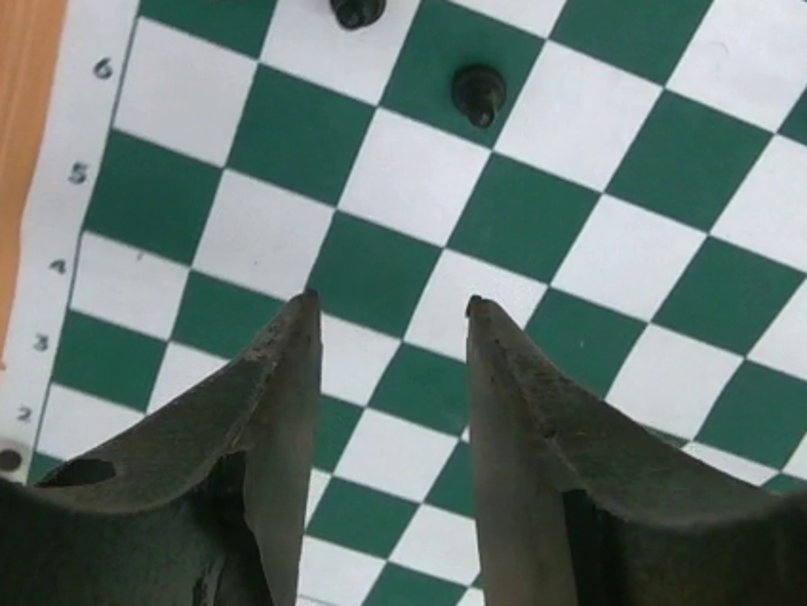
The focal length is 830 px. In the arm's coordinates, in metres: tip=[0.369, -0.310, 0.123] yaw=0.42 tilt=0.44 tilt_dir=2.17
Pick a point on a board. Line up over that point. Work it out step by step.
Board: at (657, 208)
Spot straight below the gripper: (425, 117)
Error right in the image ~ 0.073 m
Error up in the image ~ -0.028 m
Image right, in the arm's axes = (cos(yaw), sin(yaw)) = (cos(0.42), sin(0.42)) = (0.913, 0.408)
Image up, in the arm's axes = (-sin(yaw), cos(yaw)) = (-0.408, 0.913)
Move = error right * image right + error up * image up = 0.073 * (0.913, 0.408) + (-0.028) * (-0.408, 0.913) = (0.078, 0.004) m
Goal = tip + move = (0.369, -0.310) + (0.078, 0.004) = (0.447, -0.306) m
Distance to move = sqrt(0.078**2 + 0.004**2) = 0.078 m
Lined up to begin with (within 0.02 m)? 0.078 >= 0.02, so no
